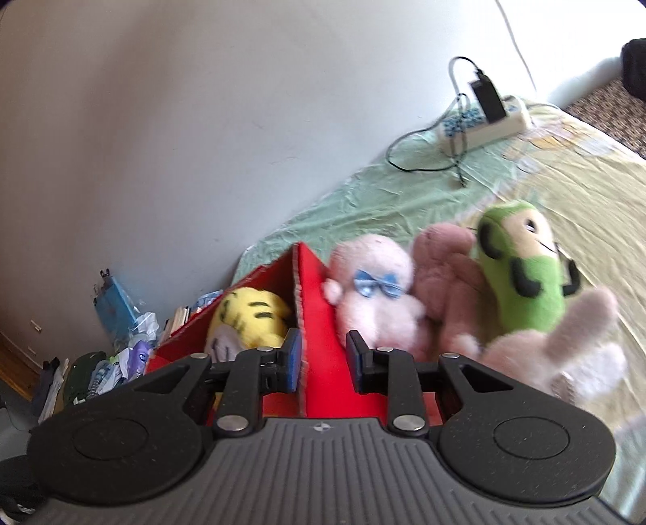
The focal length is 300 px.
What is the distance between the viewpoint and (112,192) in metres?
0.656

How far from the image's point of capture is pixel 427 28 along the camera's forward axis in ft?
1.452

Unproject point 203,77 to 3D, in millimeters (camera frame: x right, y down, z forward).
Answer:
(-254, -387, 504)

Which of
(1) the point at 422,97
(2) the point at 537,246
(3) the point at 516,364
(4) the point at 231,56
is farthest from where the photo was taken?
(1) the point at 422,97

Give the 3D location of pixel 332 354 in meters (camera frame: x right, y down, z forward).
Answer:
(0.006, 0.068, 0.219)

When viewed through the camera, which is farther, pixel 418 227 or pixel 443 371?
pixel 418 227

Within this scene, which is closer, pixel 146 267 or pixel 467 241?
pixel 467 241

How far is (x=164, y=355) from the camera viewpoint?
385mm

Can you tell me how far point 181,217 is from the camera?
0.715 metres

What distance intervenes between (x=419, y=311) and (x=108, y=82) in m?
0.786

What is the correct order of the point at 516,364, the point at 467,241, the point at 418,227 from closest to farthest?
the point at 516,364, the point at 467,241, the point at 418,227

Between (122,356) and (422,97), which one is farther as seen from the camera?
(122,356)

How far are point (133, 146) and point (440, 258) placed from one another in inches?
27.98

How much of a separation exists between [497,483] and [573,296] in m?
0.249

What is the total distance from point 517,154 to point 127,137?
801 mm

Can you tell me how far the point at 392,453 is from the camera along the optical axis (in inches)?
1.86

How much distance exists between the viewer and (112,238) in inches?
29.40

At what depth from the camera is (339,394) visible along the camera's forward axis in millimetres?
189

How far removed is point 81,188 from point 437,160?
0.913 m

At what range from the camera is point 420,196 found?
441mm

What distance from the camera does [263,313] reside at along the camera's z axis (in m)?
0.248

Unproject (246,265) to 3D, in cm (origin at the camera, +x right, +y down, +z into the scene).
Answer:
(-18.8, 0.6, 70.7)

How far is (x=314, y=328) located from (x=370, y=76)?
20.76 inches
